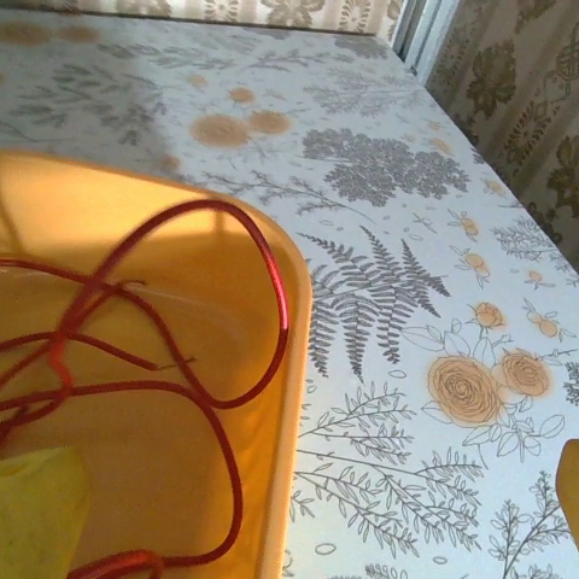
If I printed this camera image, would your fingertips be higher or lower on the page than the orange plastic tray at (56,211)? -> lower
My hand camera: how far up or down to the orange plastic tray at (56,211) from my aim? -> 0.7 in up
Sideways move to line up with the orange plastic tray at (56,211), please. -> 4.5 in left
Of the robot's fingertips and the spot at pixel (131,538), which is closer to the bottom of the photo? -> the spot at pixel (131,538)
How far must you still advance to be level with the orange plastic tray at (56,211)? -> 5.0 in
